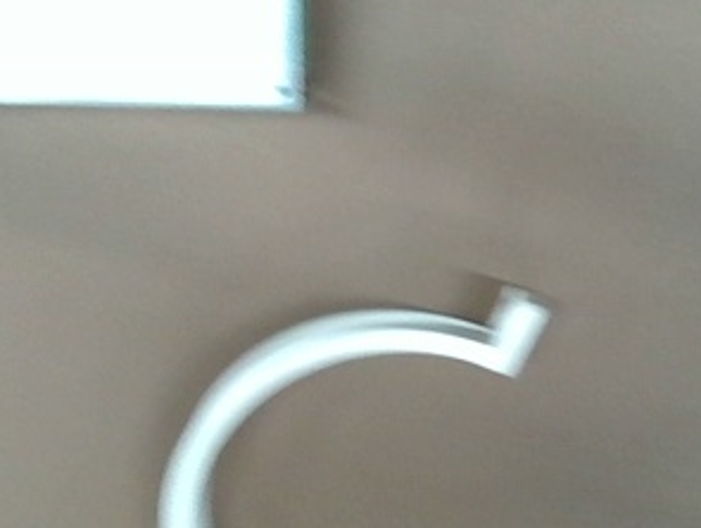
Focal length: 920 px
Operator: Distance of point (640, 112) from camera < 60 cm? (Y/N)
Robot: Y
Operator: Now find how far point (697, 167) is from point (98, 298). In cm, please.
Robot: Around 21.0 cm.
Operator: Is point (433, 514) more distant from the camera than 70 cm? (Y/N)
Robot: N
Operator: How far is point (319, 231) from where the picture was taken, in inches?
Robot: 12.5 in, roughly.
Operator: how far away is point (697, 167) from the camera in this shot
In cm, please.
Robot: 30.2 cm, roughly.
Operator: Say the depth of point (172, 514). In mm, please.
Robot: Around 328 mm.
